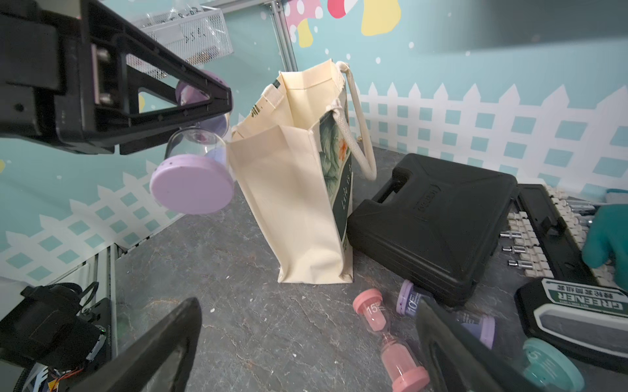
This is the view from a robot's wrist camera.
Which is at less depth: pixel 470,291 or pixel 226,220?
pixel 470,291
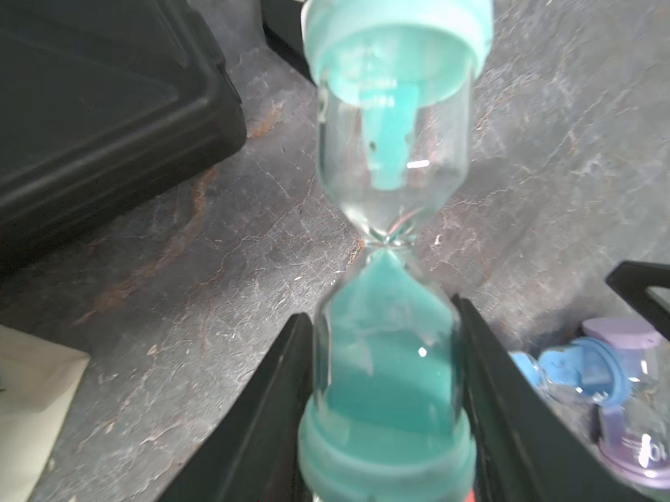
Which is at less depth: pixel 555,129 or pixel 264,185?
pixel 264,185
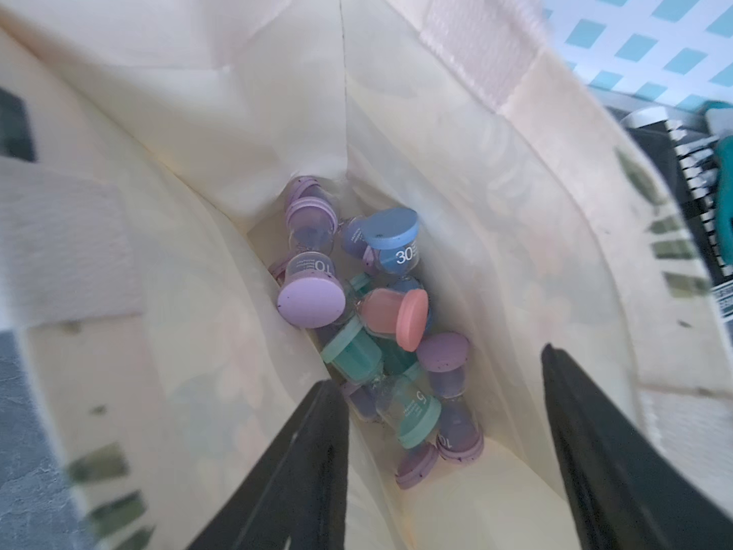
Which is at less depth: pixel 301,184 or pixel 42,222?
pixel 42,222
